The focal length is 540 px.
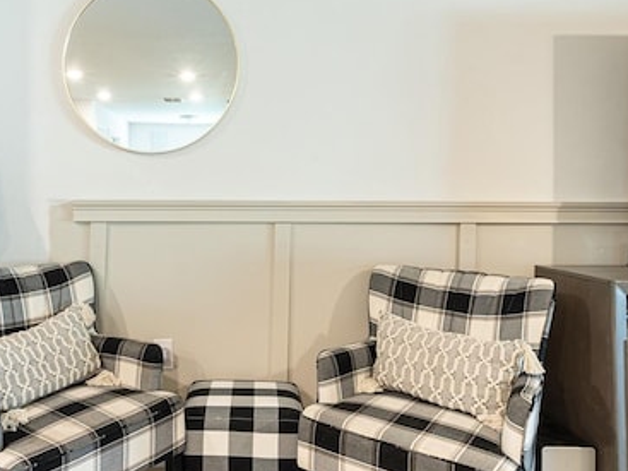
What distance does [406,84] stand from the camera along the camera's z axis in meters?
2.40

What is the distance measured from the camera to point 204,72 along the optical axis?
89.0 inches

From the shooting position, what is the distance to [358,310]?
2.41 meters

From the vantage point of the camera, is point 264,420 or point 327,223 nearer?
point 264,420

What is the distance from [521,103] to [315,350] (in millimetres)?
1385

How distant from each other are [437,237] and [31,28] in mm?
1955

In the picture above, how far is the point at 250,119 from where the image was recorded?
2322mm

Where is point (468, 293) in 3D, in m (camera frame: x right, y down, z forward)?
(0.55, 0.21, 2.06)

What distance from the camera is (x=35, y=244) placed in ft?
7.27

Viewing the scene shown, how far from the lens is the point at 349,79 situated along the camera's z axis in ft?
7.78

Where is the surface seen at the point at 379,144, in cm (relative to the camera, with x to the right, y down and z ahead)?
(27, -39, 239)

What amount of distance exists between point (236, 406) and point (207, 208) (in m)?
0.83

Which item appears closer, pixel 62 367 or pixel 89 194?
pixel 62 367

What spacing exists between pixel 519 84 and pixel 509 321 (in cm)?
108

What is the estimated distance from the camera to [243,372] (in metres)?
2.36

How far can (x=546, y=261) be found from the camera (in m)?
2.48

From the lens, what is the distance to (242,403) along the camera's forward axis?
1963mm

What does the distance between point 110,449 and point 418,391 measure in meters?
1.02

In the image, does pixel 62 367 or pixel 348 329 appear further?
pixel 348 329

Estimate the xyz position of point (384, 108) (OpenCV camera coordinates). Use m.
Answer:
(0.29, -0.55, 2.39)

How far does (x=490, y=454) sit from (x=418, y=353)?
0.43 m
